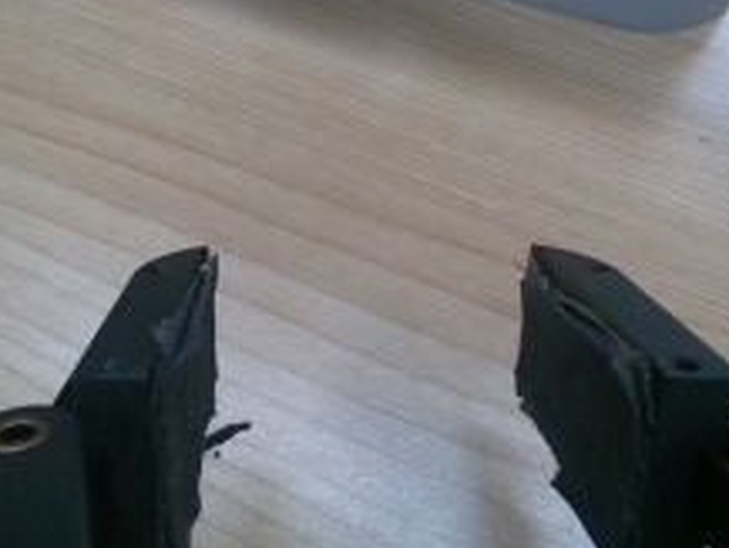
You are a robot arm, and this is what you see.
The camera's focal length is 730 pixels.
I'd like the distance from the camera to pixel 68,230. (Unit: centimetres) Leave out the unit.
15.9
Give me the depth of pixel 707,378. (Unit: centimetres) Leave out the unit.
7.2
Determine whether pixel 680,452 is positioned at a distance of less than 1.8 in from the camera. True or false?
false
